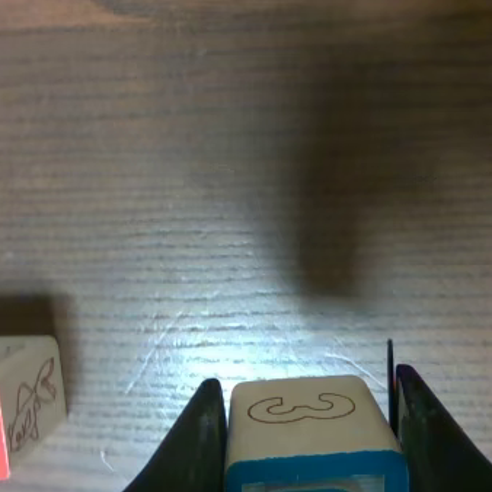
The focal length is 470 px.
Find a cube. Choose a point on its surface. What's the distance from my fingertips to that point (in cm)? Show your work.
Where the fingertips would meet: pixel (294, 418), depth: about 9.5 cm
Cube: pixel (315, 457), depth: about 7.2 cm
Forward = object depth - fingertip depth = 7.2 - 9.5 = -2.3 cm
Right of the fingertips: about 0.3 cm
Down from the fingertips: about -0.3 cm
Distance = sqrt(forward^2 + right^2 + down^2) = sqrt((-2.3)^2 + 0.3^2 + (-0.3)^2) = 2.3 cm
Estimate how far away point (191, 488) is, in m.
0.062
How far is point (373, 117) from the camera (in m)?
0.137
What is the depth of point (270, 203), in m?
0.143
